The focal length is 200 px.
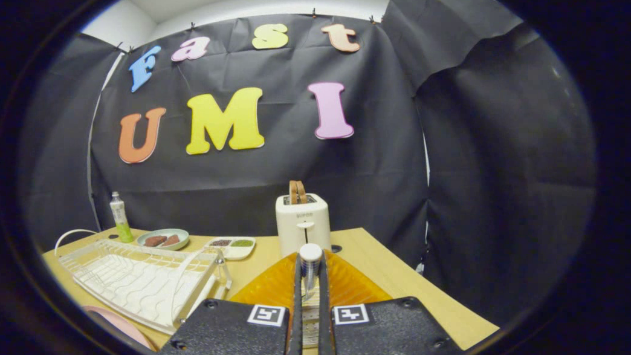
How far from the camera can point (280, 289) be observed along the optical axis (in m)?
0.088

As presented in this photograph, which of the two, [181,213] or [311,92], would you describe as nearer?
[181,213]

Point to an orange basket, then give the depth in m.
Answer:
(354, 283), 0.094 m

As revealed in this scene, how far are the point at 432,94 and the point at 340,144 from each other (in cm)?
50.2

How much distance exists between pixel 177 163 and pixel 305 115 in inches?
23.90

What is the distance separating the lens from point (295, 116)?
784 mm

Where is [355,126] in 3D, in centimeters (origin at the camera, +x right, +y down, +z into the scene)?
(17.5, -25.2, 80.9)

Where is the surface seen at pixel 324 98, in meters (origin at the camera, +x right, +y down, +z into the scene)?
(0.043, -0.396, 0.793)

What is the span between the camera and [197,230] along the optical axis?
2.239ft

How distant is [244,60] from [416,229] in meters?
1.269

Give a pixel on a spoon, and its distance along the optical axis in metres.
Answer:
(310, 265), 0.116 metres

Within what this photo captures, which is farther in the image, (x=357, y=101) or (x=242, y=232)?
(x=357, y=101)

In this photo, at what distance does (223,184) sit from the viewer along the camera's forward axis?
2.359 feet

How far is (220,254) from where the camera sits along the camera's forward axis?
333 millimetres

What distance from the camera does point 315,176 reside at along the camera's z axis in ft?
2.572

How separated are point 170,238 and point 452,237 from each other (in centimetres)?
110.0

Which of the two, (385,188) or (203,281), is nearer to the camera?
(203,281)

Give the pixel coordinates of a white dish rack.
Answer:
[142, 277]

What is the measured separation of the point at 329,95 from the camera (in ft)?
2.612

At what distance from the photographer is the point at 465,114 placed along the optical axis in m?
0.514
